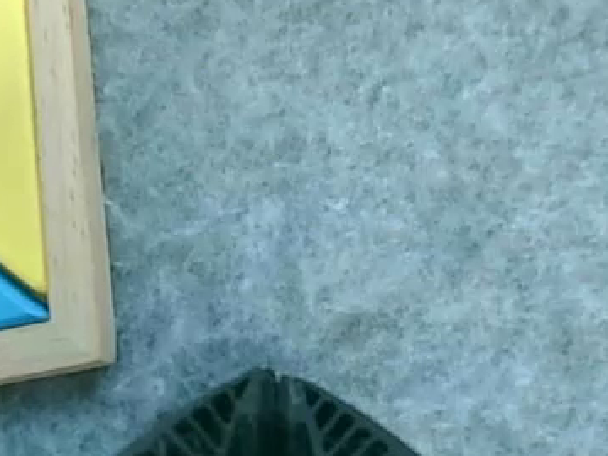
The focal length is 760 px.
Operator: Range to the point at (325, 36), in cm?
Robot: about 16.0 cm
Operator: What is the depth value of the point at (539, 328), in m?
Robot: about 0.139 m
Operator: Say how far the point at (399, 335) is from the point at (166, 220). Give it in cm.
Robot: about 5.3 cm
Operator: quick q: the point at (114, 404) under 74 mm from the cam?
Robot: no
